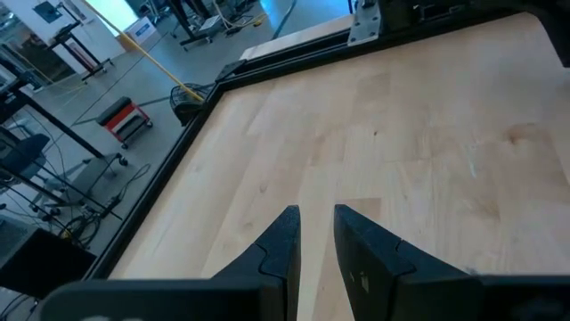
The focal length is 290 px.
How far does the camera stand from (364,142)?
0.336 m

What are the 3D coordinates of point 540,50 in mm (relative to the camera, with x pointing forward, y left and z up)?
(308, -273, 122)

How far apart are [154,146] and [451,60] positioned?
276.5cm

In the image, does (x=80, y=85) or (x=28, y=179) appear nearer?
(x=28, y=179)

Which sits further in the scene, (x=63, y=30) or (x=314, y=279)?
(x=63, y=30)

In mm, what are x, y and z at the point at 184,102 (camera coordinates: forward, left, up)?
(579, 206, 124)

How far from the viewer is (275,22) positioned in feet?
11.856

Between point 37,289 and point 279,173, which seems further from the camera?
point 37,289

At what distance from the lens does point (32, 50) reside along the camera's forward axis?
401.1 cm

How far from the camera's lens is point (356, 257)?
0.262 ft

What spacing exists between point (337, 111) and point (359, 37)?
0.155 meters

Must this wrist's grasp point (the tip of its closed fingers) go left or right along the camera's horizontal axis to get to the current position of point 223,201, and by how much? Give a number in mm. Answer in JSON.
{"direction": "left", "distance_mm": 94}

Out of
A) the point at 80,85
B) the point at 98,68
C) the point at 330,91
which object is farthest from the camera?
the point at 80,85

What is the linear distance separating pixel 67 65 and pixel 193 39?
190.1 cm

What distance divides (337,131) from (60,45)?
203.50 inches

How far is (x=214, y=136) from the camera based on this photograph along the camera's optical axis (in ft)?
1.664

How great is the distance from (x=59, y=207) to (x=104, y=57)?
3.032 m

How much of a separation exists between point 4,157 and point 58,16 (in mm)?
3120

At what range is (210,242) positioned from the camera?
13.41 inches

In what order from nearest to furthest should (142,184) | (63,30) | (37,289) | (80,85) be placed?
(37,289), (142,184), (63,30), (80,85)

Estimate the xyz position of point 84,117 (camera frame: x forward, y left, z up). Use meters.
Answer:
(3.982, 2.832, 0.649)

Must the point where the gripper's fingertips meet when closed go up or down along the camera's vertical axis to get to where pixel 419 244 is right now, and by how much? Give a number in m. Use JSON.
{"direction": "down", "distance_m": 0.047}

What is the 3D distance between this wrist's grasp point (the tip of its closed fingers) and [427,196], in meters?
0.188

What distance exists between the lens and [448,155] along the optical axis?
0.904 feet

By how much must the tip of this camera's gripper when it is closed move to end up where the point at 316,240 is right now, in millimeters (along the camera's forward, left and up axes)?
(170, -18, -55)

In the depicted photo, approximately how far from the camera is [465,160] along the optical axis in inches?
10.39

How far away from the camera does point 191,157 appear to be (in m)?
0.495
